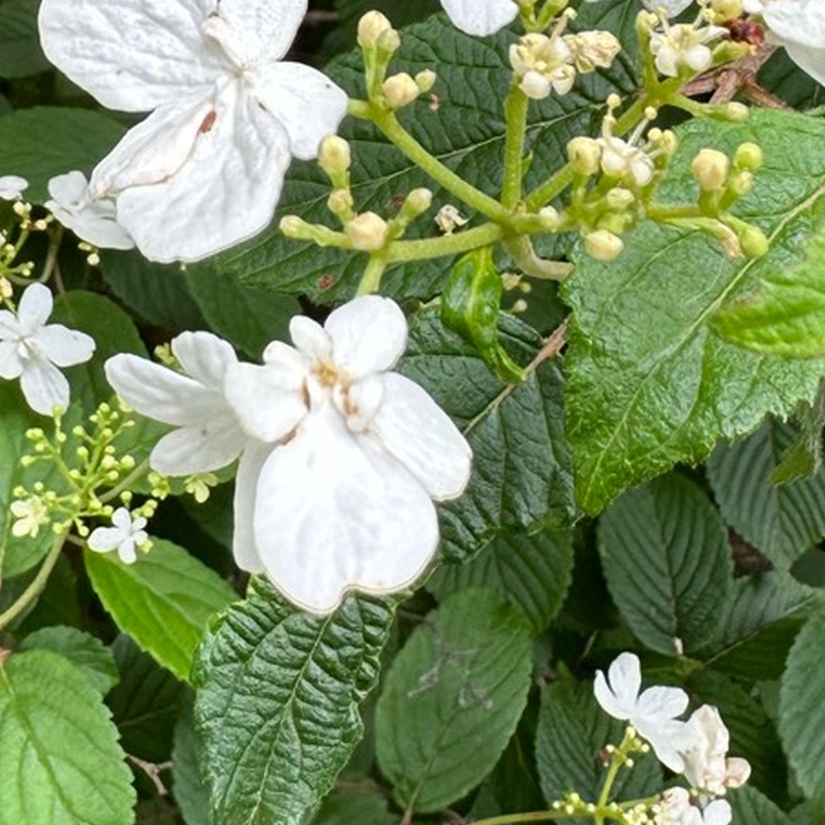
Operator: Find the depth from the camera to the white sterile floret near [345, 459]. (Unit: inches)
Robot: 8.8
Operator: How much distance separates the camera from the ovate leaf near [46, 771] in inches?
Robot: 13.6
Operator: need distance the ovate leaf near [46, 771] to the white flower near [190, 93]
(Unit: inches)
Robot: 6.1
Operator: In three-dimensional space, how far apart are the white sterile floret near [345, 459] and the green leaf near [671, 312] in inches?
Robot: 2.1
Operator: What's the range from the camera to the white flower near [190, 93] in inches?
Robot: 9.5
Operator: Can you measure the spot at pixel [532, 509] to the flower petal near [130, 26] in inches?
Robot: 3.8
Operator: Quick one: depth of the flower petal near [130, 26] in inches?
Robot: 9.5
